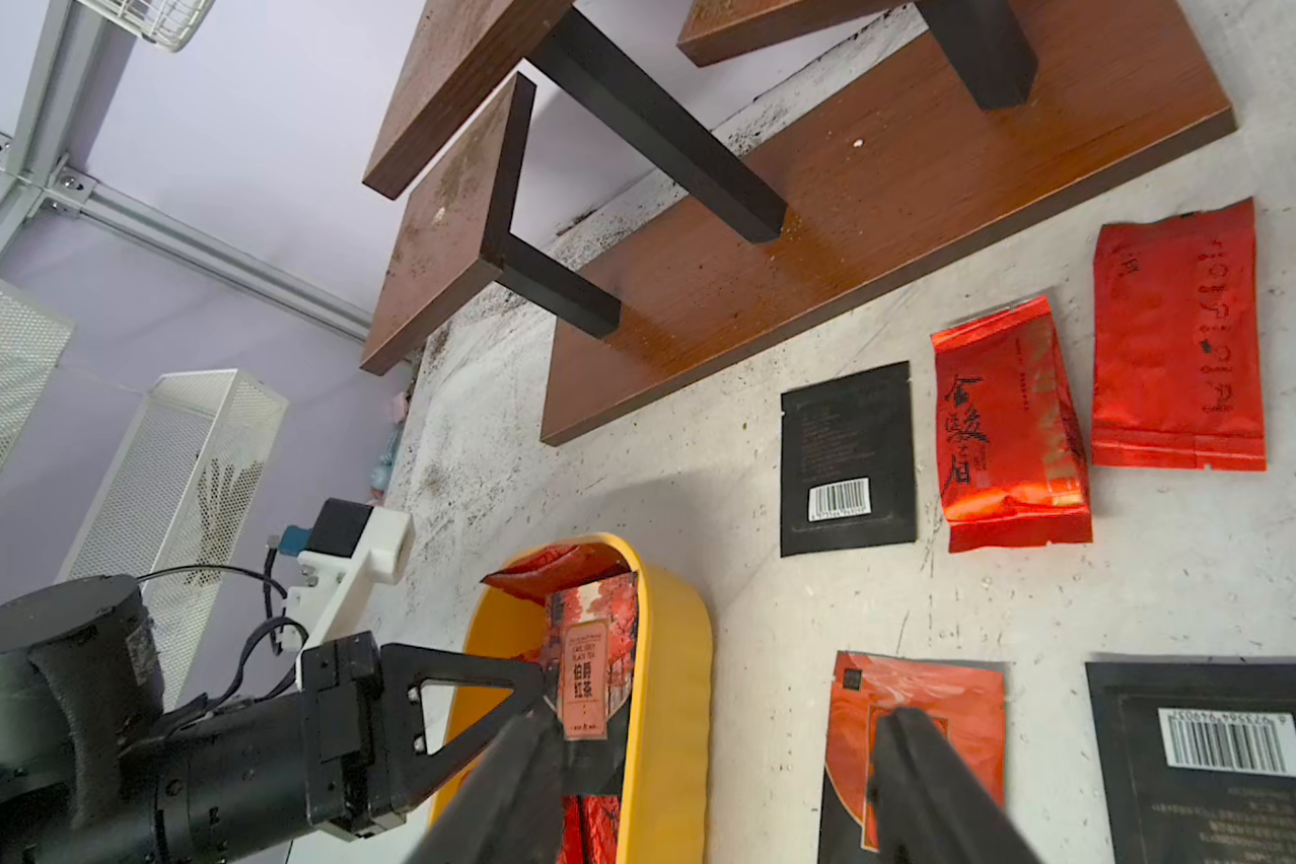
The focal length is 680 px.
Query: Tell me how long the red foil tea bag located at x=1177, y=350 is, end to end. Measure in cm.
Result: 10
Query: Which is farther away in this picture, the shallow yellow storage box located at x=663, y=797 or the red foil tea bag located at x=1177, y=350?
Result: shallow yellow storage box
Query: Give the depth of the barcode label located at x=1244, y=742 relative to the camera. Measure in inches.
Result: 8
